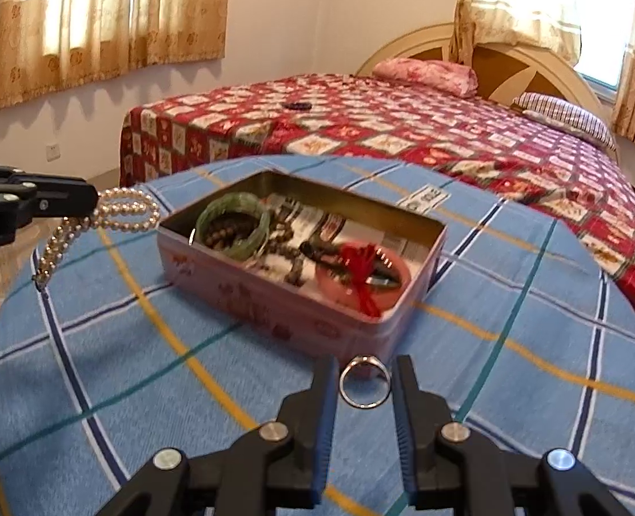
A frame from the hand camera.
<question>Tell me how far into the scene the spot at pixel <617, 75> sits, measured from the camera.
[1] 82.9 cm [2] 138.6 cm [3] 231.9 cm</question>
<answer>[2] 138.6 cm</answer>
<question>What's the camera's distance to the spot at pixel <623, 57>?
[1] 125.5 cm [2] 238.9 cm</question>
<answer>[1] 125.5 cm</answer>
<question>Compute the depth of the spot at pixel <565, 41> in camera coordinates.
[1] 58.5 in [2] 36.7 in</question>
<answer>[1] 58.5 in</answer>
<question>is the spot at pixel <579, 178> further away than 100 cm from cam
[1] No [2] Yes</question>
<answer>[1] No</answer>
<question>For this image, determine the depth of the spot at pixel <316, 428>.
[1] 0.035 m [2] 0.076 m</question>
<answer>[2] 0.076 m</answer>
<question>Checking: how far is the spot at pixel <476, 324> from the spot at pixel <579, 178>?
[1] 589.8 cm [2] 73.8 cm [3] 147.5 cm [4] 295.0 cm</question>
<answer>[2] 73.8 cm</answer>
